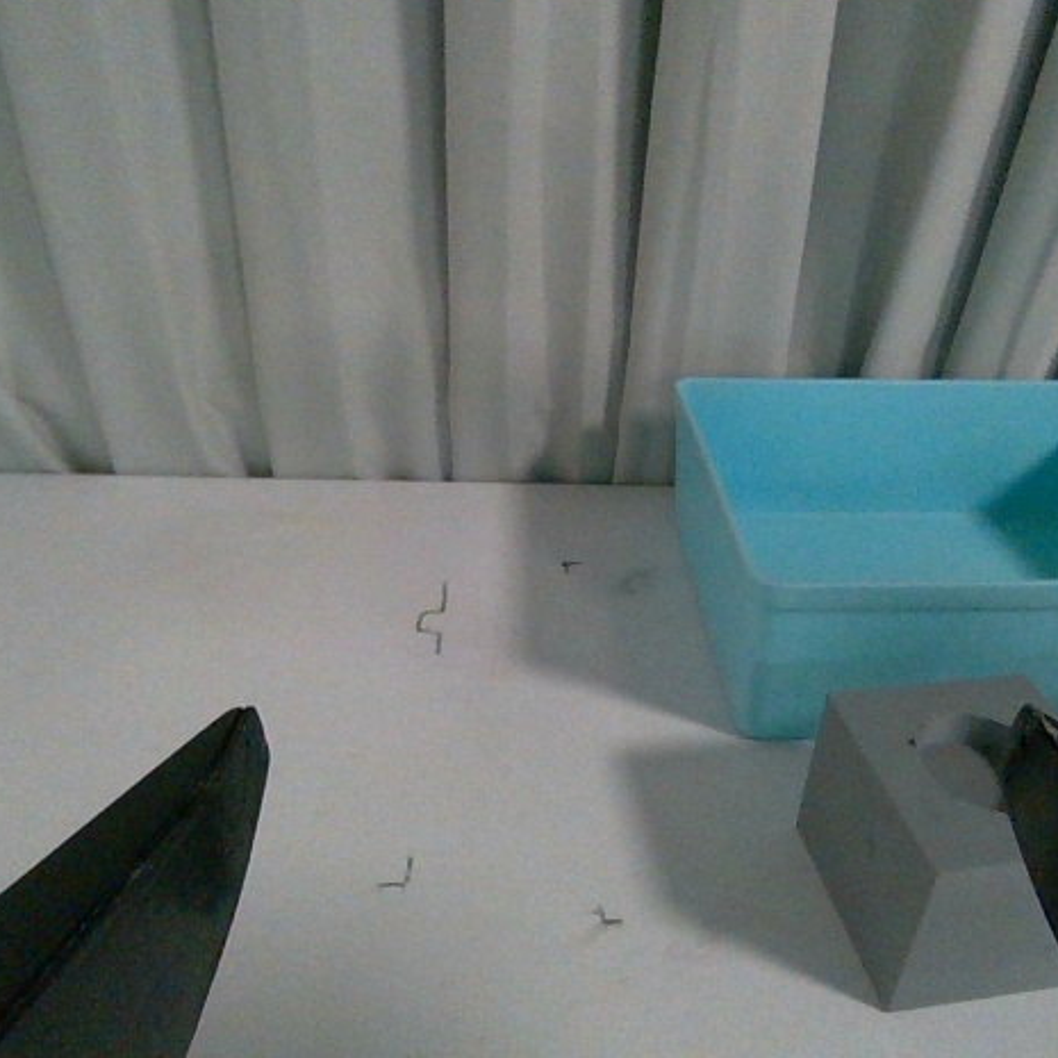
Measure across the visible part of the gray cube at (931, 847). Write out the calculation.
True span ≈ 11.6 cm
Edge pixels: (922, 688), (940, 1001)
Apparent span = √((940 − 922)² + (1001 − 688)²) = 314 px
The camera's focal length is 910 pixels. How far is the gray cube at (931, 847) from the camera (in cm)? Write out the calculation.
Depth = focal length × true span ÷ apparent span = 910 × 11.6 ÷ 314 = 33.6 cm
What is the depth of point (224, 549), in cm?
59.6
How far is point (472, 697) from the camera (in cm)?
48.5
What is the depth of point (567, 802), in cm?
42.5
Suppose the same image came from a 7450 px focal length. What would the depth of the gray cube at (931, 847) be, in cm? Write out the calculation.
Depth = focal length × true span ÷ apparent span = 7450 × 11.6 ÷ 314 = 275.2 cm
